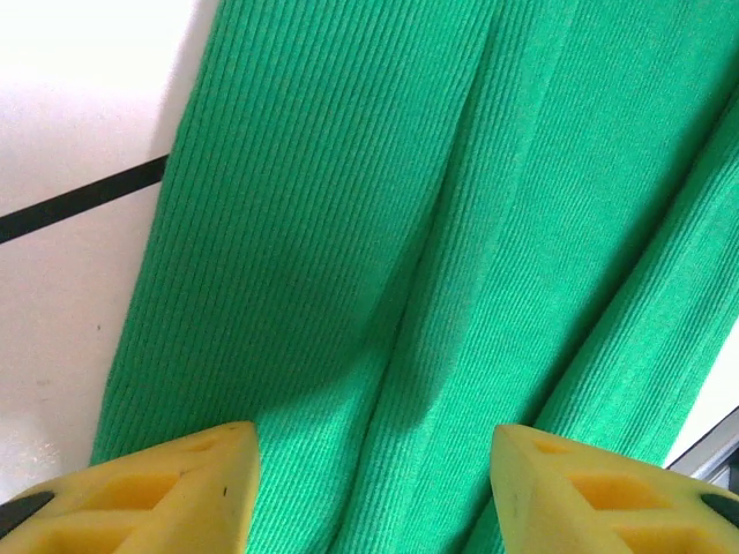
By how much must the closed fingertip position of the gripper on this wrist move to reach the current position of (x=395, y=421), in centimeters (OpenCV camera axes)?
(0.6, 0.1, 1.9)

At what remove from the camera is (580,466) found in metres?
0.07

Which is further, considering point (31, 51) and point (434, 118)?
point (434, 118)

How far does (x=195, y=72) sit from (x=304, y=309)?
0.05 m

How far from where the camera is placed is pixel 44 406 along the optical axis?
8.6 cm

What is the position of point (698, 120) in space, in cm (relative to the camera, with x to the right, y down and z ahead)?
(10.0, -4.8, 13.7)

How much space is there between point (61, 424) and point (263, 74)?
3.05 inches

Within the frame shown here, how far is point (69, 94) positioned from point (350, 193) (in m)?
0.05

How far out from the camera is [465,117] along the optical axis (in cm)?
9.9

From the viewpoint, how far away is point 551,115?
113mm

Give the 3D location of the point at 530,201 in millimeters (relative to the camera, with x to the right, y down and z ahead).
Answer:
(42, -20, 118)

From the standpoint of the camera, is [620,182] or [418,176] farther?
[620,182]

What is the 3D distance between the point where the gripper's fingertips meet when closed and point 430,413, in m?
0.03

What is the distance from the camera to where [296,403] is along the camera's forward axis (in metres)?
0.10

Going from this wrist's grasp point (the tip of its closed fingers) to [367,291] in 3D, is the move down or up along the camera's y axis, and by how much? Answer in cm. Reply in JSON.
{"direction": "up", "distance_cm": 3.2}

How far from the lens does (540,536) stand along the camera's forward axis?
0.07m

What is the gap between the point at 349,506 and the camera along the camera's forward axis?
11.8 cm

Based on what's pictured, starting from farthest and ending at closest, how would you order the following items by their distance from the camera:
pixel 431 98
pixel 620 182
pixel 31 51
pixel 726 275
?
pixel 726 275 > pixel 620 182 > pixel 431 98 > pixel 31 51

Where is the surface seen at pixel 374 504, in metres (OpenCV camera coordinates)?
(0.002, 0.058, 0.117)

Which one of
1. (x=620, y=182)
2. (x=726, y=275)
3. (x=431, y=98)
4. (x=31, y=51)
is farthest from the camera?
(x=726, y=275)

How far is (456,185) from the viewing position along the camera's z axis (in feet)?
0.33

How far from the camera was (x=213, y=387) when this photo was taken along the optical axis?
9.5 centimetres

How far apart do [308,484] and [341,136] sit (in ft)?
0.27

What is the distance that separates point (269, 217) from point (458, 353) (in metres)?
0.06

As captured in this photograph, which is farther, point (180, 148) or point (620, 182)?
point (620, 182)

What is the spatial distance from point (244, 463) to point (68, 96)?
0.230 feet

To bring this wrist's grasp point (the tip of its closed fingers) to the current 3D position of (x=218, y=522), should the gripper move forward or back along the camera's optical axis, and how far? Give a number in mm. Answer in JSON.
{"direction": "back", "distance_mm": 22}
